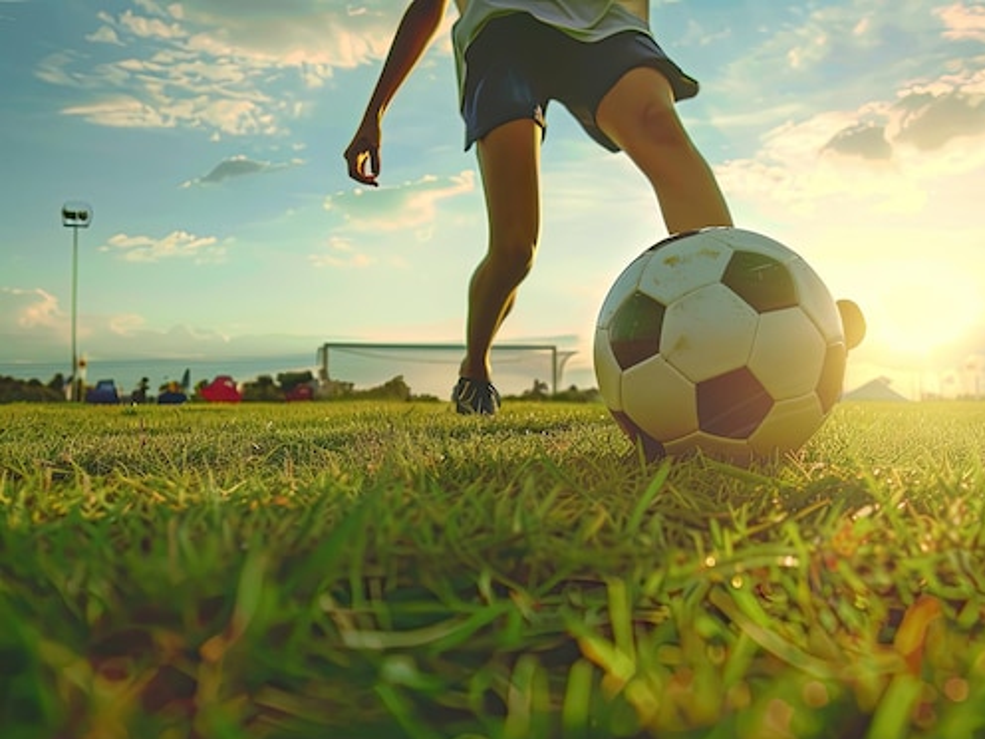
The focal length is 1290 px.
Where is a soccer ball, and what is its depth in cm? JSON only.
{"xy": [721, 346], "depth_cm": 109.6}
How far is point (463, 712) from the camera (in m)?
0.703
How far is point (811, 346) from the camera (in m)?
1.125
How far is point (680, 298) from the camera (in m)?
1.104
